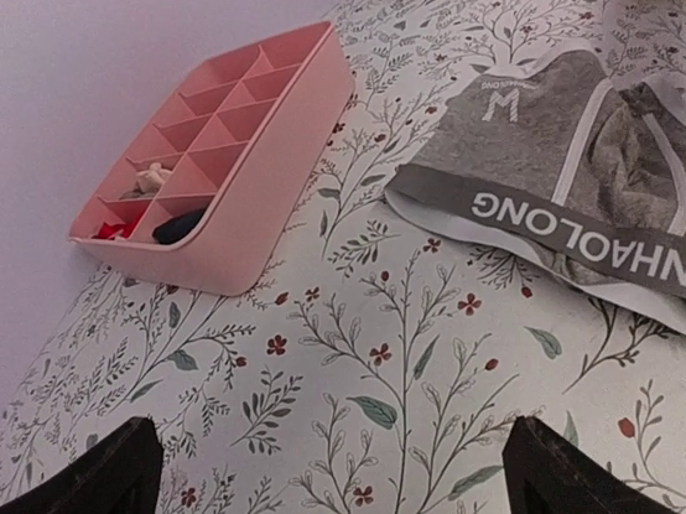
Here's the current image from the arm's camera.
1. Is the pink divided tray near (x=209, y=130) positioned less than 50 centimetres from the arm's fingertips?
yes
